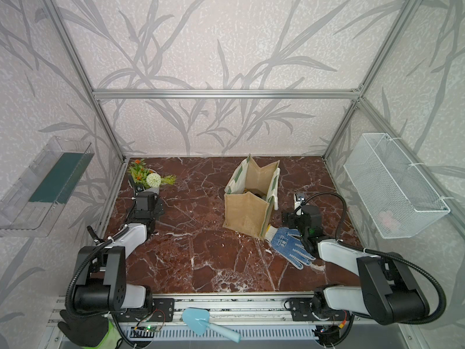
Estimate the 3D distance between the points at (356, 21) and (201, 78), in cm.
60.6
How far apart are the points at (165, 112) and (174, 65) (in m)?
0.234
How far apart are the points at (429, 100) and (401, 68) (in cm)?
17.8
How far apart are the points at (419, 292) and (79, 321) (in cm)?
94.8
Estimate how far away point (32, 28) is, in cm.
67.3
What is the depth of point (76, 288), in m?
0.436
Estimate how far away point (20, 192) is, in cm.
62.9
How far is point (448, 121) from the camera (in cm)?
62.7
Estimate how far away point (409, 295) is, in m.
0.428
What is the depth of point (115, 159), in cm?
123.3
